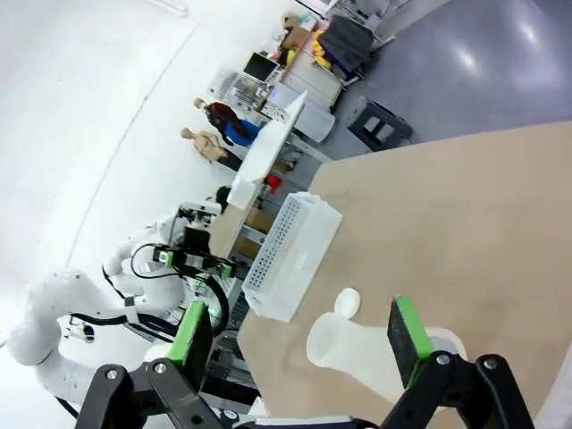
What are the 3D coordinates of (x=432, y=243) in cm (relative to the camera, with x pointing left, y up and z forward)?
(-20.4, -3.4, 42.9)

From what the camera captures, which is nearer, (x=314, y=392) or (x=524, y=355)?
(x=524, y=355)

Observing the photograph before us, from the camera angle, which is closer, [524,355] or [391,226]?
[524,355]

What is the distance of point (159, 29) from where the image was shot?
397.9 centimetres

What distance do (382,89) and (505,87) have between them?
5.264 ft

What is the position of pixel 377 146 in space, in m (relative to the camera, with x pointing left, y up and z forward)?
(-0.632, 0.523, 2.201)

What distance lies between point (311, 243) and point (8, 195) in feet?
16.193

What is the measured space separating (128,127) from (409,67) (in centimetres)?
361.5

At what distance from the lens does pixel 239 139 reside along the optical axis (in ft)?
12.838

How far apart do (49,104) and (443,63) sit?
486.6 centimetres

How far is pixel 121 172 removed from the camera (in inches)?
157.95

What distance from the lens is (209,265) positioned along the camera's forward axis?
607 millimetres

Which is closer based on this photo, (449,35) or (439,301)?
(439,301)

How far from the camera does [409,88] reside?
2383 mm

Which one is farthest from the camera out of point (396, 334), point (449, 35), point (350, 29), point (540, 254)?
point (350, 29)

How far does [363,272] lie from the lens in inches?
21.40

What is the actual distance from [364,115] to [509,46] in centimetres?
113.1

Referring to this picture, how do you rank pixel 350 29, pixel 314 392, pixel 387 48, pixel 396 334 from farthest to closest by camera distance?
1. pixel 387 48
2. pixel 350 29
3. pixel 314 392
4. pixel 396 334

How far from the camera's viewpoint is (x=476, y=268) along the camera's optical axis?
0.340 m

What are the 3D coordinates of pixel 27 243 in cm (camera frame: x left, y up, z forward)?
(376.3, -34.3, 356.6)

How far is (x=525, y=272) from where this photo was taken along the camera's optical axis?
0.277m

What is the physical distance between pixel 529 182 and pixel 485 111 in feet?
5.027

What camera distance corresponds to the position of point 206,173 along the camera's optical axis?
14.524 ft
